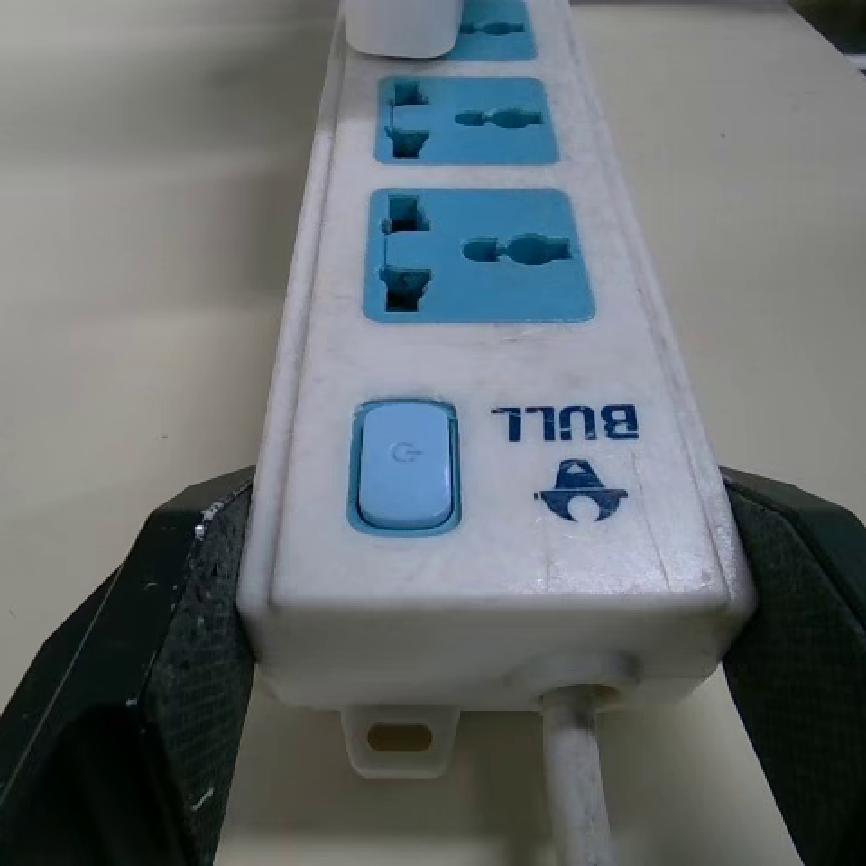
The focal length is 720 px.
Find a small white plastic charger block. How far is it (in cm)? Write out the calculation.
Location: (386, 27)
Edges: (347, 29), (457, 29)
Size in pixels = 457 - 347 = 110 px
Actual size ≈ 2.3 cm
Depth = focal length · actual size / size in pixels = 720 · 2.3 / 110 = 15.1 cm
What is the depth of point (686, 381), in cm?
9.3
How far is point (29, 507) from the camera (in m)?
0.12
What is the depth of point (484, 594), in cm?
7.4
